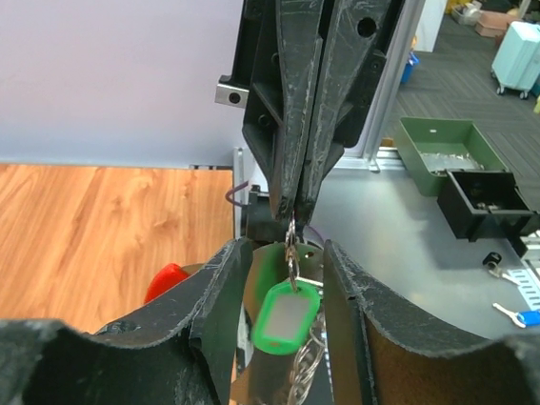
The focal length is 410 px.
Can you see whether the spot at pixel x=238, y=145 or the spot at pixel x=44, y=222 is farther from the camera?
spot at pixel x=238, y=145
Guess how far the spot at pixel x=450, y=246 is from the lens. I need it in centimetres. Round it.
72
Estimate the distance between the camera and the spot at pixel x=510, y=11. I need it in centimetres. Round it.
440
